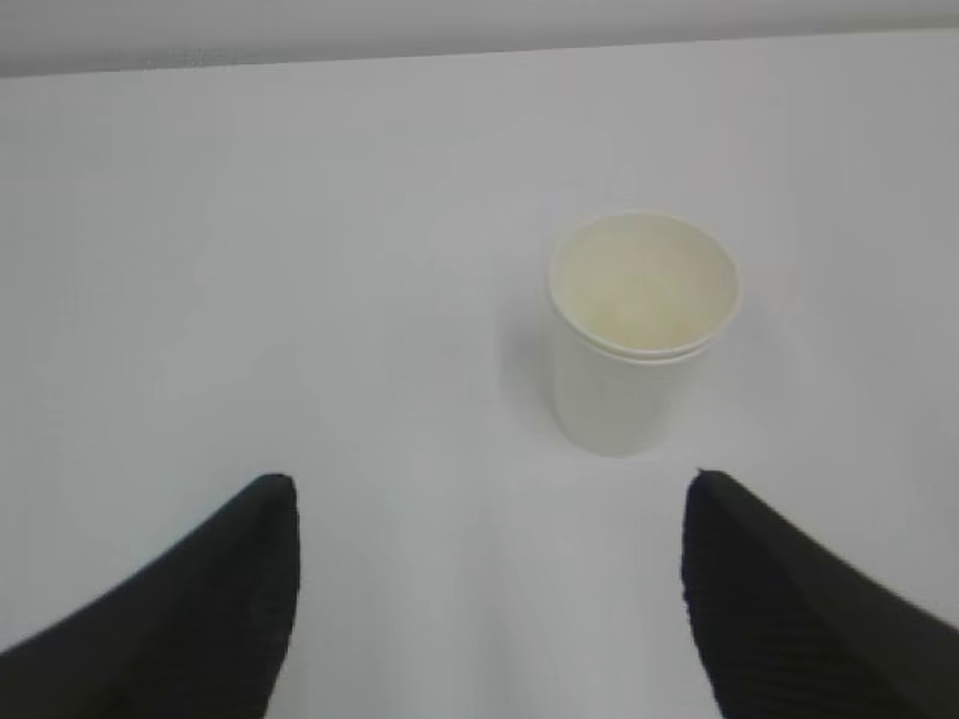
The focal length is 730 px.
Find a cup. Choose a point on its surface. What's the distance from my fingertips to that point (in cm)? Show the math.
Where the fingertips would meet: pixel (493, 529), depth ≈ 12.0 cm
Cup: pixel (645, 288), depth ≈ 30.6 cm
Ahead = object depth - fingertip depth = 30.6 - 12.0 = 18.6 cm
Right of the fingertips ≈ 6.6 cm
Down from the fingertips ≈ -5.1 cm
Total distance = sqrt(ahead^2 + right^2 + down^2) = sqrt(18.6^2 + 6.6^2 + (-5.1)^2) = 20.4 cm
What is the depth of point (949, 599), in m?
0.282
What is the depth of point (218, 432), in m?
0.334
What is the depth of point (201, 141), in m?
0.475
